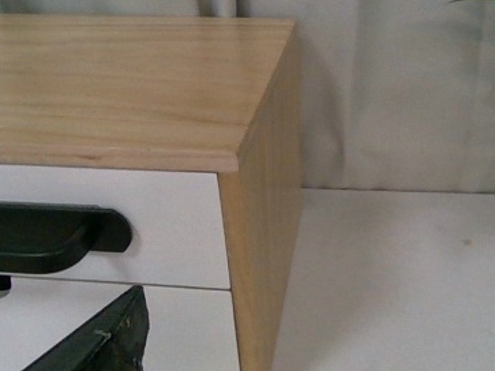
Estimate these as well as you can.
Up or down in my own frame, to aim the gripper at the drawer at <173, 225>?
down
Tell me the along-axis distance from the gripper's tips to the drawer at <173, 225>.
approximately 6.6 in
